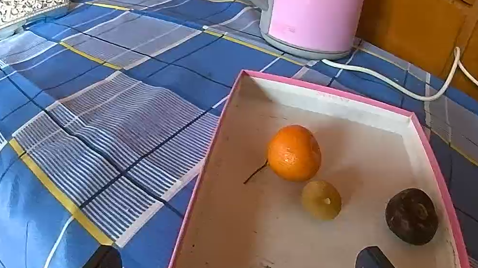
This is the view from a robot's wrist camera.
<question>Which way should the pink kettle slide to reach the nearer side edge of the photo, right or left?</question>
<answer>right</answer>
<question>Suppose a straight sweep across the picture passes the dark round fruit located at (409, 212) and then the small yellow-green fruit located at (321, 199). Does it end on the right or left side?</question>
<answer>left</answer>
<question>If the photo is rotated 90 degrees clockwise, which ends up farther right: the small yellow-green fruit located at (321, 199) or the pink kettle?</question>
<answer>the pink kettle</answer>
<question>Setting something down next to the small yellow-green fruit located at (321, 199) but not between the small yellow-green fruit located at (321, 199) and the dark round fruit located at (409, 212), which side of the small yellow-green fruit located at (321, 199) should it go, left or right?</question>
<answer>left</answer>
<question>Moving the pink kettle away from the photo's centre by pulling: which side is the puller on, left or right?</question>
<answer>right</answer>
<question>Which side of the frame, right or left, is free of the tissue box located at (14, 4)?</question>
<answer>right</answer>
